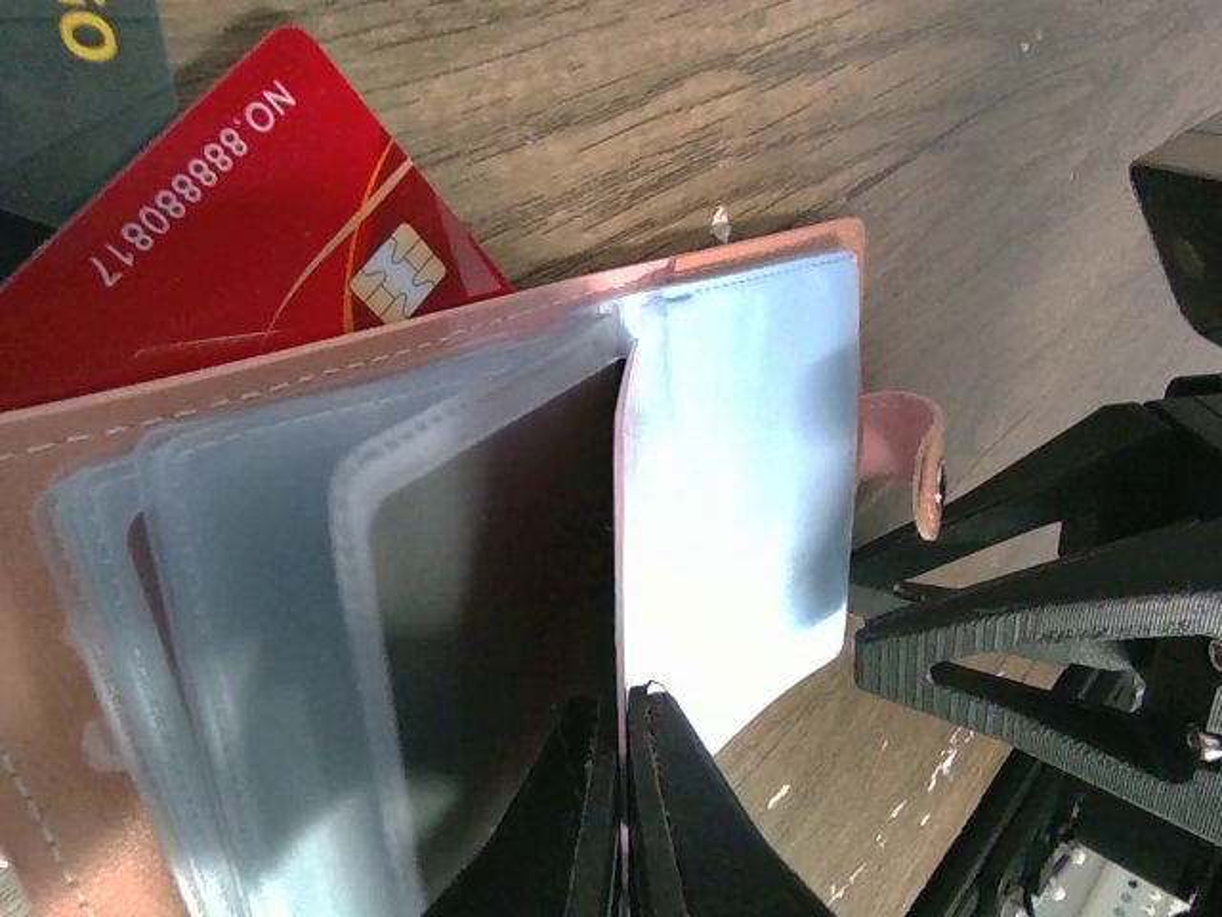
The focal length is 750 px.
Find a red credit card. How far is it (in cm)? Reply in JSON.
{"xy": [273, 224], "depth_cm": 7.9}
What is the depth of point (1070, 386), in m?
0.276
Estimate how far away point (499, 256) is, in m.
0.102
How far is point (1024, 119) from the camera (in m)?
0.196
